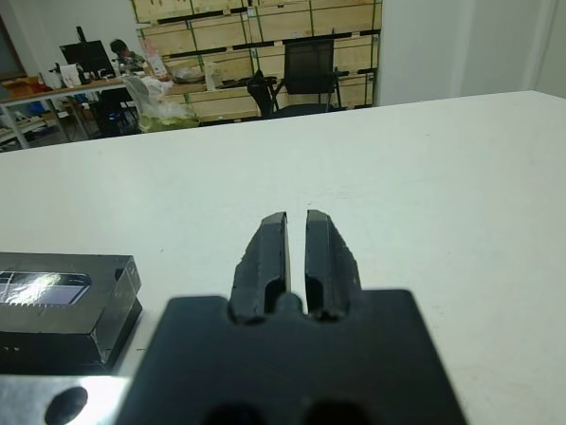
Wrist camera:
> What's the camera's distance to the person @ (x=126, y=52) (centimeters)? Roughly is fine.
It's about 338 centimeters away.
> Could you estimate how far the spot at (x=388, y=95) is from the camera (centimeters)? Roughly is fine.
About 245 centimeters from the camera.
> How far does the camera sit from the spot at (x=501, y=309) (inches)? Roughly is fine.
6 inches from the camera.
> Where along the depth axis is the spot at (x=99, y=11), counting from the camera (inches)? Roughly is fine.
That's 130 inches.
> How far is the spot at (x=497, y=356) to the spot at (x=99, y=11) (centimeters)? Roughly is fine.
roughly 448 centimeters
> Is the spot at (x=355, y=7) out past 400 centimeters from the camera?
No
